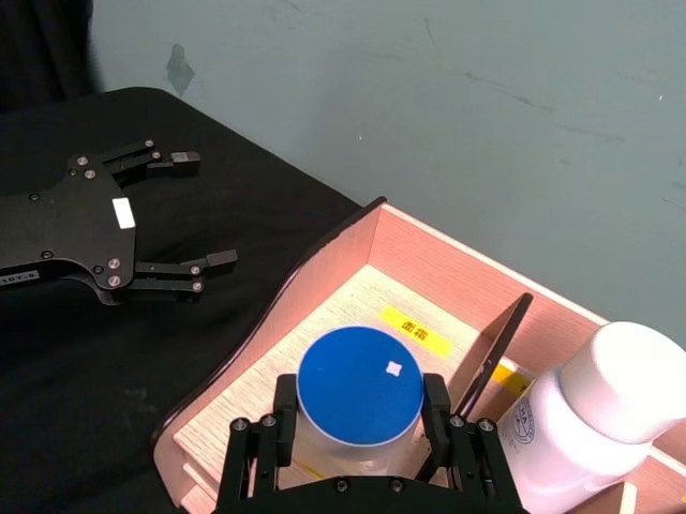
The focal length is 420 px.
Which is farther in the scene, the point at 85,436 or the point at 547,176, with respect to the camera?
the point at 547,176

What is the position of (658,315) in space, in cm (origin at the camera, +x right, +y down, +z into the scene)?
(27.6, 5.1, 36.3)

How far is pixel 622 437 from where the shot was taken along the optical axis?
141mm

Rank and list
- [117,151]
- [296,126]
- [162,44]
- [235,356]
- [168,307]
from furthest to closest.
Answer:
[162,44]
[296,126]
[168,307]
[117,151]
[235,356]

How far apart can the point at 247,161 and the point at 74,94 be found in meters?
0.422

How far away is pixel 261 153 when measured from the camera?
1.875ft

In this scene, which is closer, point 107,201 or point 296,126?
point 107,201

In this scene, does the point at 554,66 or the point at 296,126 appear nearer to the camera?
the point at 554,66

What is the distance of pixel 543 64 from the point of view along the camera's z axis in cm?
32.7

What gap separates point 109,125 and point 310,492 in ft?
1.987

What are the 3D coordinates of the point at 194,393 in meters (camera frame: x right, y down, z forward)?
(-0.072, 0.067, 0.207)

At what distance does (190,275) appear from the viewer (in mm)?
240

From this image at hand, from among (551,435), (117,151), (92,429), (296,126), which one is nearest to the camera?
(551,435)

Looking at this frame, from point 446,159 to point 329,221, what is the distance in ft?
0.483

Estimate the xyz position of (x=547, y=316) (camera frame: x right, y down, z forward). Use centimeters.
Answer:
(12.0, 3.4, 24.4)

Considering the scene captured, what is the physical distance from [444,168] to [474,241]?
8.4 cm

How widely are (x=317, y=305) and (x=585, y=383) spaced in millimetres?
165

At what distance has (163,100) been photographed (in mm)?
647

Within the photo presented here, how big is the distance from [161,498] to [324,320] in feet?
0.480

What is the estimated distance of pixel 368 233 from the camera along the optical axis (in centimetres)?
28.5

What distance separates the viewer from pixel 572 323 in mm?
236

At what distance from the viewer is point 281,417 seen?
14.7 centimetres

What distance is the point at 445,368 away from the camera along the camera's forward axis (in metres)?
0.255
